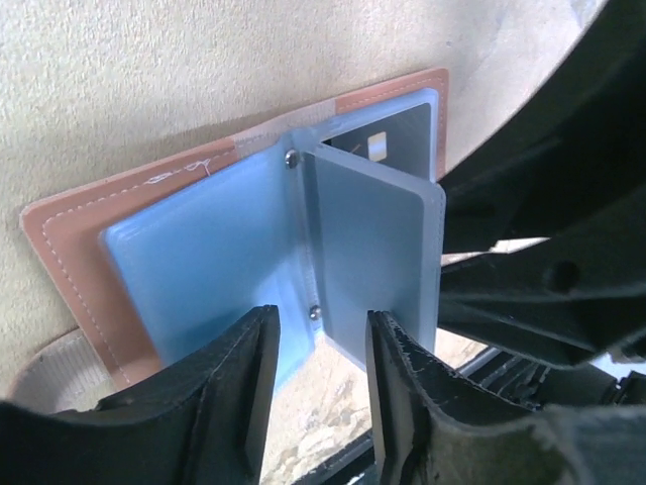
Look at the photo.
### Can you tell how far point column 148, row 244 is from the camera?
It's about 4.6 inches away.

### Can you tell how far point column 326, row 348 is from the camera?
It's about 8.4 inches away.

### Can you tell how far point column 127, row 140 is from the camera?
It's about 4.8 inches away.

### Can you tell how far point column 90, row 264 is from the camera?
It's about 4.8 inches away.

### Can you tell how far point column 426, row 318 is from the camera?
It's about 5.2 inches away.

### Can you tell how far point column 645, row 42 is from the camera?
It's about 3.7 inches away.

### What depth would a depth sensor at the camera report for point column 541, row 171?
The depth is 5.1 inches.

